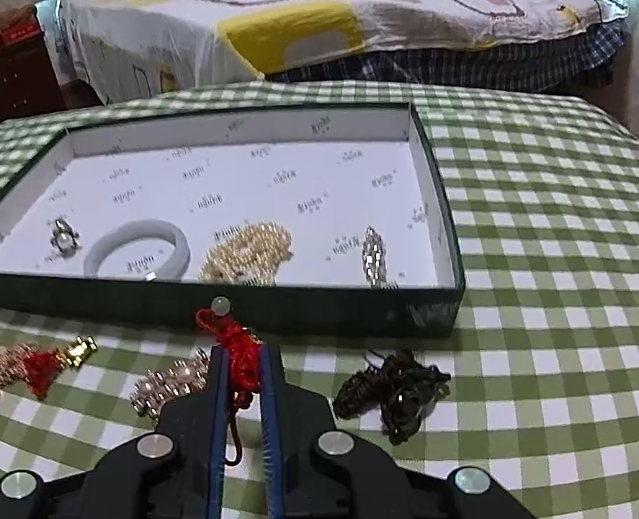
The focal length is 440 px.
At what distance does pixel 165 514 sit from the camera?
59 millimetres

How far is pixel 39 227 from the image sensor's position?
30.4 cm

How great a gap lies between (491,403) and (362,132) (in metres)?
0.251

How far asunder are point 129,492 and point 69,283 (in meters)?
0.183

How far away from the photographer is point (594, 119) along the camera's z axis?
45.4 centimetres

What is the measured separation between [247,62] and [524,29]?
70.3 cm

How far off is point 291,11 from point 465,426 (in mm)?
571

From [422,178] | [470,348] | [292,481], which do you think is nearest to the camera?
[292,481]

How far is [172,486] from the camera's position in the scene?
66 millimetres

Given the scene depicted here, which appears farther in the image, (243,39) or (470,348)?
(243,39)

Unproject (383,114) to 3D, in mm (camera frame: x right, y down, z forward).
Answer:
(56, -119, 353)

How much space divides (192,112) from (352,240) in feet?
0.648

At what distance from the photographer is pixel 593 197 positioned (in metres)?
0.303

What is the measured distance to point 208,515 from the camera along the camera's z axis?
0.060 m

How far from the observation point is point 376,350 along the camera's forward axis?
213mm

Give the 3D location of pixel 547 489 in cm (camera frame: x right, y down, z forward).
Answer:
(10.2, 9.6, 15.1)

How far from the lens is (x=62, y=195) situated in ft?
1.102

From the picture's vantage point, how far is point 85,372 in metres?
0.203

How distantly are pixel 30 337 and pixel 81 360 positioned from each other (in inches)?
1.87

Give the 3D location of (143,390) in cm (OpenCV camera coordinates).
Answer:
(-8.1, 6.3, 19.1)

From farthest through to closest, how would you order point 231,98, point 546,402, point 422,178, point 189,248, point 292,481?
point 231,98, point 422,178, point 189,248, point 546,402, point 292,481

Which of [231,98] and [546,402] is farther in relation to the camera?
[231,98]
